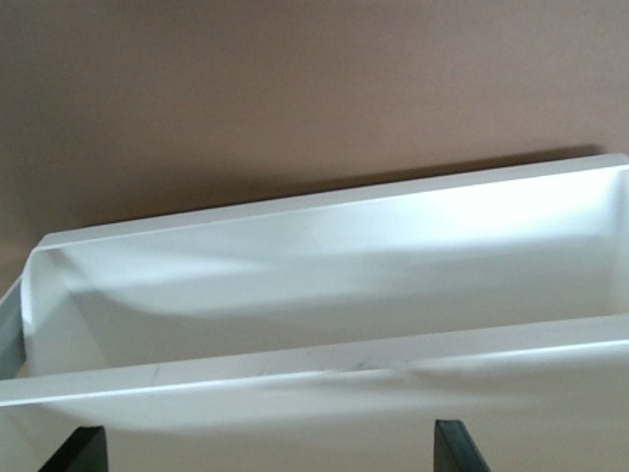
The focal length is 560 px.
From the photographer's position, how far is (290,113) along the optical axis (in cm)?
22.5

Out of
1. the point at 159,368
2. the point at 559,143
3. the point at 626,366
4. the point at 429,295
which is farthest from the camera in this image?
the point at 429,295

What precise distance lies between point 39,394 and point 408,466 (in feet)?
0.446

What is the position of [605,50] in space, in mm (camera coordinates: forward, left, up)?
(206, -109, 70)

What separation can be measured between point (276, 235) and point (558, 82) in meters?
0.127

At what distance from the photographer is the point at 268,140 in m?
0.233

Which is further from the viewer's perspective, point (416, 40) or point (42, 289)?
point (42, 289)

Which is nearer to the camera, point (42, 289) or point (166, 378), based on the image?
point (166, 378)

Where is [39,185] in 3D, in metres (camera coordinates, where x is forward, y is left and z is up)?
(0.249, 0.125, 0.023)

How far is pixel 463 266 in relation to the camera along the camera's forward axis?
0.241 meters

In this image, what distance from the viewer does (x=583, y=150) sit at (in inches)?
9.04

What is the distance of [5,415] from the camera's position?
0.202 meters

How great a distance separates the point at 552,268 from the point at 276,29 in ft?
0.501

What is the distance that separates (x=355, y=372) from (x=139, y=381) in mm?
76

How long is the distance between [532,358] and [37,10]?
0.214 metres

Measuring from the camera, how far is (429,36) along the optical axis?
20.6 centimetres

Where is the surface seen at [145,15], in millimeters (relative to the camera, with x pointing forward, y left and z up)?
(205, 64, 83)

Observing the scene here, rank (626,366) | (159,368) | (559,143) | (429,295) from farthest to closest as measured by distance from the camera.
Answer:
(429,295) > (559,143) > (159,368) > (626,366)

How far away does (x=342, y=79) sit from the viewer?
0.216m

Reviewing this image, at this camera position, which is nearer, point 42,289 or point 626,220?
point 626,220

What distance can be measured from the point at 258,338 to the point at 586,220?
0.155 metres

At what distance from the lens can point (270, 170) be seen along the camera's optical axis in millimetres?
241

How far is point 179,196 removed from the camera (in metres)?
0.250
